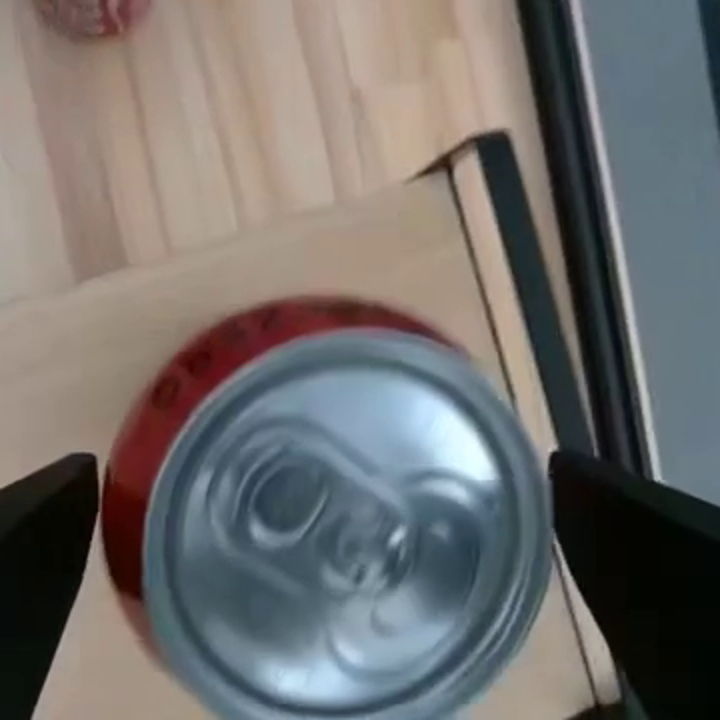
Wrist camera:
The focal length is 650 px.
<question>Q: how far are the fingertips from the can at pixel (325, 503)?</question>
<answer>The gap is 0.2in.</answer>
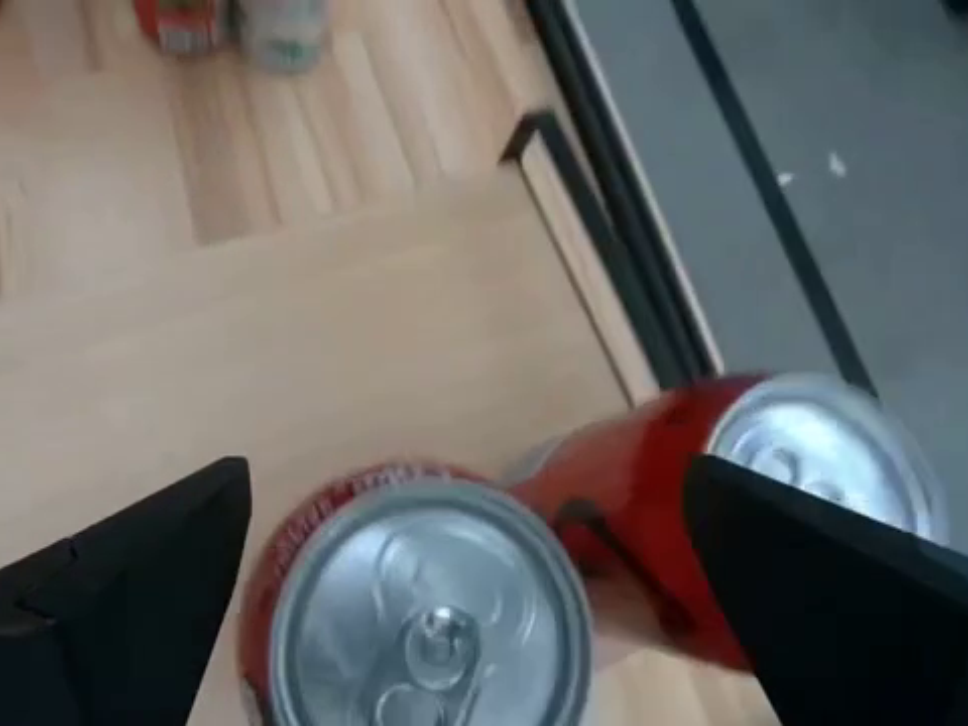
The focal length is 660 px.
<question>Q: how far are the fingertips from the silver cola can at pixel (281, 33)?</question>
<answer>The gap is 15.1in.</answer>
